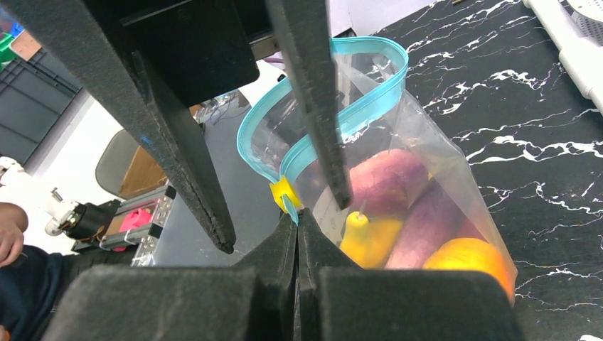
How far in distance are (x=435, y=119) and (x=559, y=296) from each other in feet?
0.830

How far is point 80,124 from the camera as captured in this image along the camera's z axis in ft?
6.624

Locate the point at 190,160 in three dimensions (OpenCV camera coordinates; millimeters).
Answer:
(-40, -5, 110)

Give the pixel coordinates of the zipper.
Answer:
(341, 121)

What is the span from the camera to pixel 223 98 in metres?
0.939

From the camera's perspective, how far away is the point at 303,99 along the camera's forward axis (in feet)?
0.335

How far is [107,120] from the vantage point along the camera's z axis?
6.969 ft

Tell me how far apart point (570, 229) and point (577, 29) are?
0.234m

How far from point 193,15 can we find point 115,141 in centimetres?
144.8

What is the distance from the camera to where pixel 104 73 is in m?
0.092

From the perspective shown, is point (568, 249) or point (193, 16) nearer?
point (193, 16)

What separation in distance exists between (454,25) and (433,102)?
0.545ft

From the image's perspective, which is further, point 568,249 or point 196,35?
point 568,249

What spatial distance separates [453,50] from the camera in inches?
18.98

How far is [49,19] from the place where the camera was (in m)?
0.083

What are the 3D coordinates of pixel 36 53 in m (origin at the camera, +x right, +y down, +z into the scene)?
(-1.658, -0.750, 1.905)

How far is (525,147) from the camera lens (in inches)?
13.49

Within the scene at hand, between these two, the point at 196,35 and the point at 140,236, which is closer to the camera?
the point at 196,35
